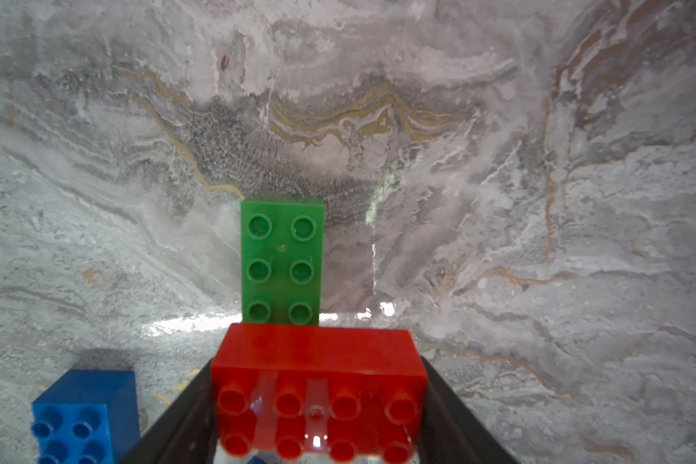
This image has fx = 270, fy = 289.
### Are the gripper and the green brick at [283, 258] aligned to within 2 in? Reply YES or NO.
YES

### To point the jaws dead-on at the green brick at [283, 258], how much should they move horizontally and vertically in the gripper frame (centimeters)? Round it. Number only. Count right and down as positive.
(-1, -3)

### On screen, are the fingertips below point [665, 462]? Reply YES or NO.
NO

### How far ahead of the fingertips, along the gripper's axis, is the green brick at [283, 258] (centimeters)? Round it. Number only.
2

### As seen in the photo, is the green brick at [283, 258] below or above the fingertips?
above

